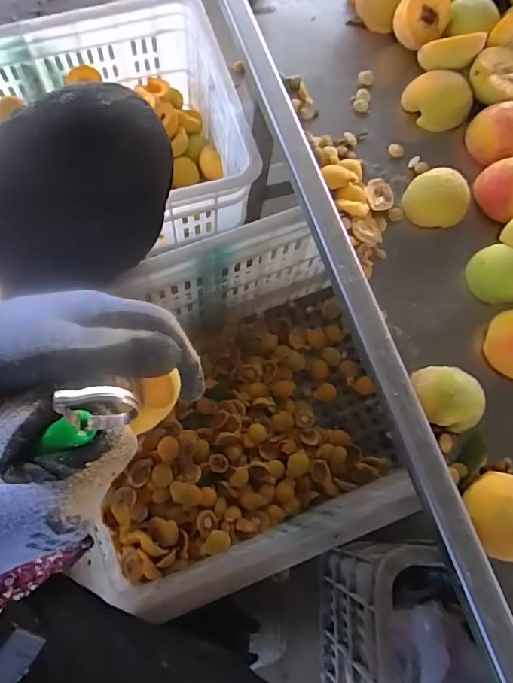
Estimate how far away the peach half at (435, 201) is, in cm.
41.3
